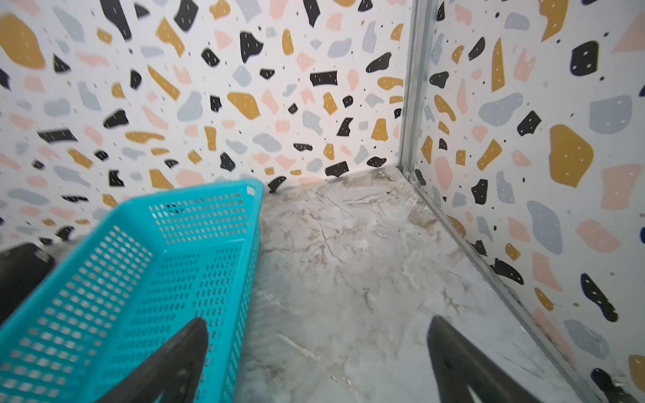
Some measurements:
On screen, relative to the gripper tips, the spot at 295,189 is higher.
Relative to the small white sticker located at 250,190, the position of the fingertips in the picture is lower.
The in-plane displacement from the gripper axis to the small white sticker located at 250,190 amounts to 114 millimeters left and 68 millimeters down.
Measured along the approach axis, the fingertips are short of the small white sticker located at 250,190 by 280 millimeters.
